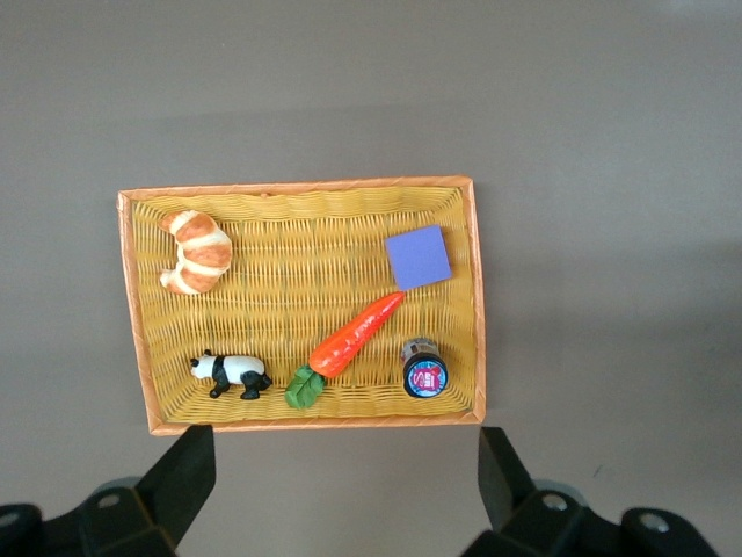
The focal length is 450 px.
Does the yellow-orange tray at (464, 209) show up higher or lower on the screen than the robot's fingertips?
higher
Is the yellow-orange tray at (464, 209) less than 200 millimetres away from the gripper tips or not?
no
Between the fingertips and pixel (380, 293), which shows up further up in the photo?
pixel (380, 293)
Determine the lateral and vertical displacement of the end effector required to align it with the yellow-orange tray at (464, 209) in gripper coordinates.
110 millimetres right and 115 millimetres up
